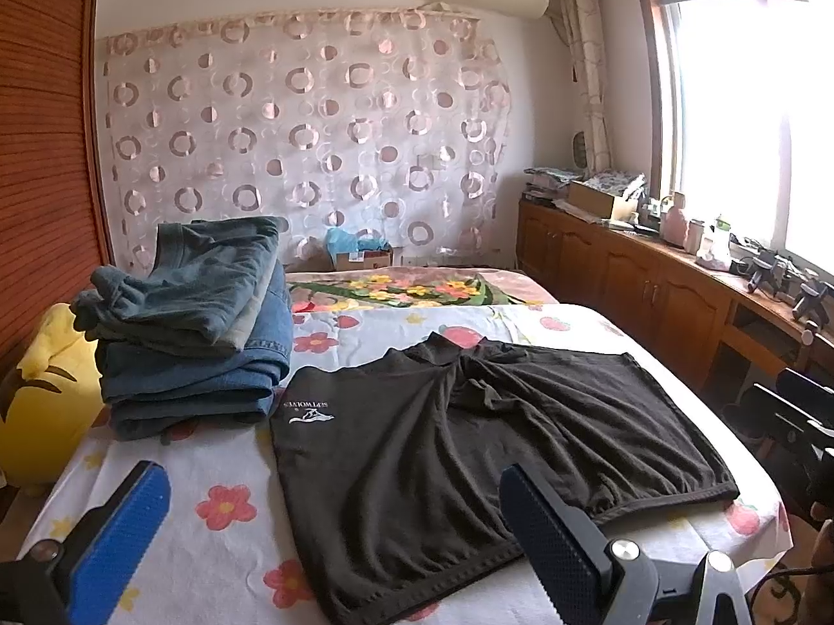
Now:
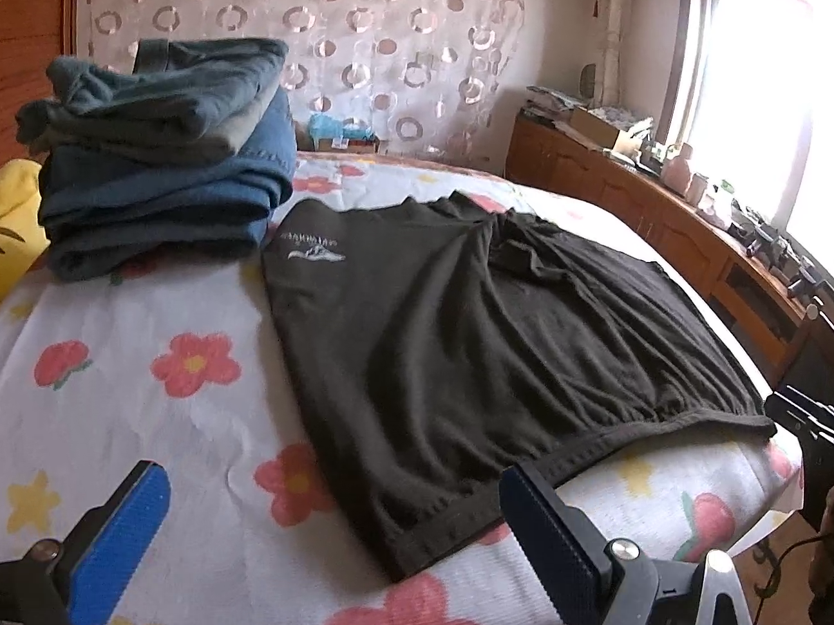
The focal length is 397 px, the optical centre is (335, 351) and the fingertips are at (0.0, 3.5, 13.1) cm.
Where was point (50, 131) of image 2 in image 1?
[101, 328]
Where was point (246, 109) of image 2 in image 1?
[247, 308]
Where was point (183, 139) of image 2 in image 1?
[203, 343]
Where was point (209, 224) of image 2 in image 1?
[229, 402]
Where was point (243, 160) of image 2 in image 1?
[249, 353]
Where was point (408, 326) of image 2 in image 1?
[373, 473]
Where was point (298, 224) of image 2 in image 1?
[297, 392]
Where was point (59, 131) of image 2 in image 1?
[109, 329]
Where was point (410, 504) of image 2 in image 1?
[355, 595]
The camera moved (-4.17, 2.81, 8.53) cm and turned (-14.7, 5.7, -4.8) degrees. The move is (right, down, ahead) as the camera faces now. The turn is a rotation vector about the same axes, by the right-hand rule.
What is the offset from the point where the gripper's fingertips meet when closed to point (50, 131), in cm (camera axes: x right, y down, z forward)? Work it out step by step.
Match in image 1: (101, 328)
Lens distortion: too large to triangulate
Depth ≈ 16.9 cm
Right of the camera ≈ -17.6 cm
Down from the camera ≈ -13.7 cm
From the fingertips = (right, down, depth) - fingertips = (-17.6, -13.7, 16.9) - (0.0, 3.5, 13.1) = (-17.6, -17.2, 3.8) cm
Between the fingers? no
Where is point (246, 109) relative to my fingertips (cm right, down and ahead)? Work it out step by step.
Match in image 1: (247, 308)
Lens distortion: too large to triangulate
Depth ≈ 21.6 cm
Right of the camera ≈ -5.7 cm
Down from the camera ≈ -15.6 cm
From the fingertips = (right, down, depth) - fingertips = (-5.7, -15.6, 21.6) - (0.0, 3.5, 13.1) = (-5.7, -19.1, 8.5) cm
Between the fingers? no
